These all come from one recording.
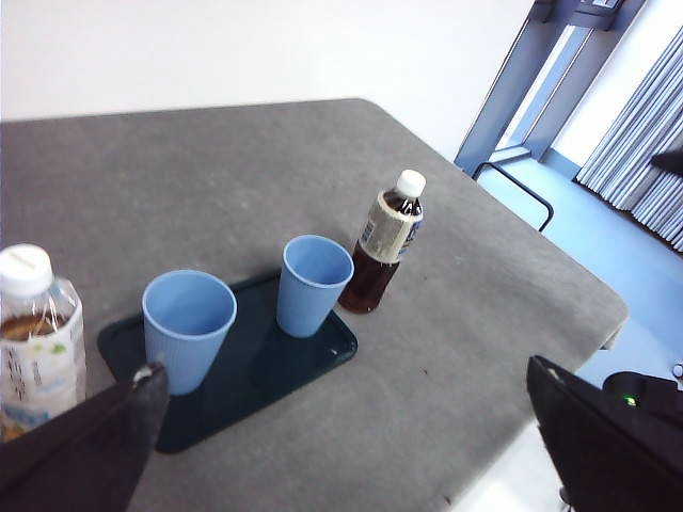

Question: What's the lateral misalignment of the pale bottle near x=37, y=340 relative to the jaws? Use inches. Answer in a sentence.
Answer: The lateral move that lines the hand up with the pale bottle near x=37, y=340 is 8.0 in left.

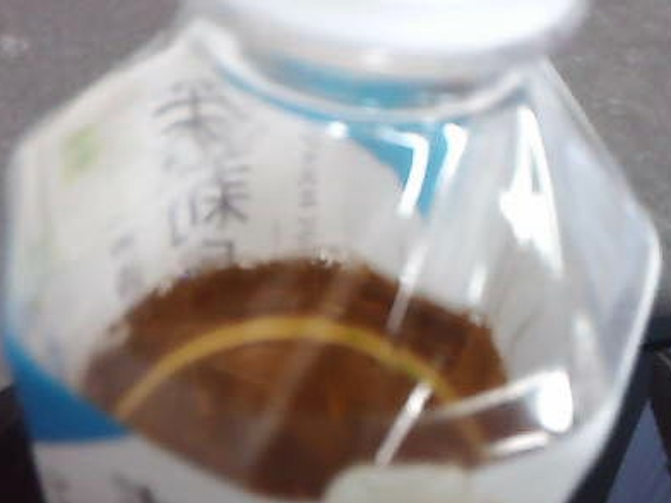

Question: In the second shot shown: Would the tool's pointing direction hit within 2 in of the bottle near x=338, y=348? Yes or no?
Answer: yes

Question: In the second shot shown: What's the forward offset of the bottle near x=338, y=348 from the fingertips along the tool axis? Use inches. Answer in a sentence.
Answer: Along the tool axis, the bottle near x=338, y=348 sits beyond the tool tip by 1.8 in.

